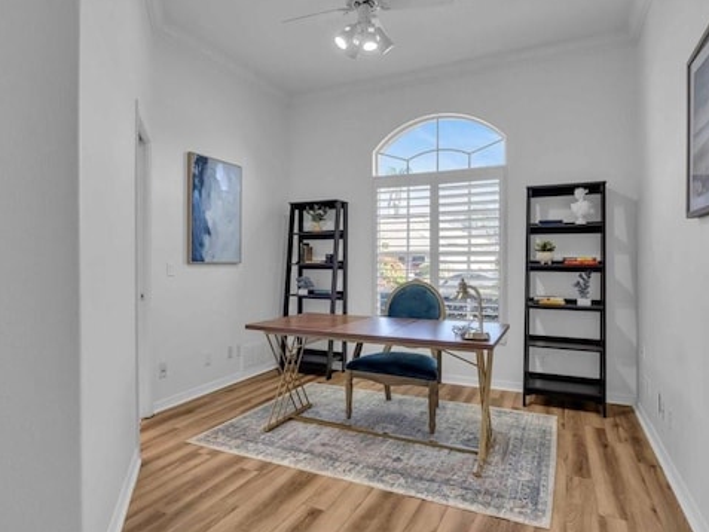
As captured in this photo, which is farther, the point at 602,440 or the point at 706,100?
the point at 602,440

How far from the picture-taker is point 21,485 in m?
1.29

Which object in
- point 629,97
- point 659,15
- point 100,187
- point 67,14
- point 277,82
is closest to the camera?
point 67,14

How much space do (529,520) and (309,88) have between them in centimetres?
441

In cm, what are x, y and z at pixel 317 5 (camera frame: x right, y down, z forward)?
(-27, -189, 333)

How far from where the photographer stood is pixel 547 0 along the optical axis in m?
3.31

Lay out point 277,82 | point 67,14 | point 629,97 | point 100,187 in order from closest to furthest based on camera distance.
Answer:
point 67,14
point 100,187
point 629,97
point 277,82

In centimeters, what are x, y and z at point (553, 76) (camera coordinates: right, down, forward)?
(174, -166, 409)

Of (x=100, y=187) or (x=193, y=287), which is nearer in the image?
(x=100, y=187)

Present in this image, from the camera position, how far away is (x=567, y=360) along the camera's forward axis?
403cm

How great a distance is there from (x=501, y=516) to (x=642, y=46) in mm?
3443

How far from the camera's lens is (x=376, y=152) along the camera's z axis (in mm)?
4857

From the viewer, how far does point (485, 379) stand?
2.68m

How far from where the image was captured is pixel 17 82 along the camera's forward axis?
1.26 meters

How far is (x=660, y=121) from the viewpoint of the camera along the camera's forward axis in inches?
114

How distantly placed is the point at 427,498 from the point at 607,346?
2.40 m

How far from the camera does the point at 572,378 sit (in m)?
3.94

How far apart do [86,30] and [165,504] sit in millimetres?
2044

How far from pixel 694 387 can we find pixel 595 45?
9.96 ft

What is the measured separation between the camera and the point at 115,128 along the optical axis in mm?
2022

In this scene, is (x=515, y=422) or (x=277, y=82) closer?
(x=515, y=422)

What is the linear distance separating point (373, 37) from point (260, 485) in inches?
108

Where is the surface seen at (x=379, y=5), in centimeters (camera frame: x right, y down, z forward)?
(16, -165, 292)
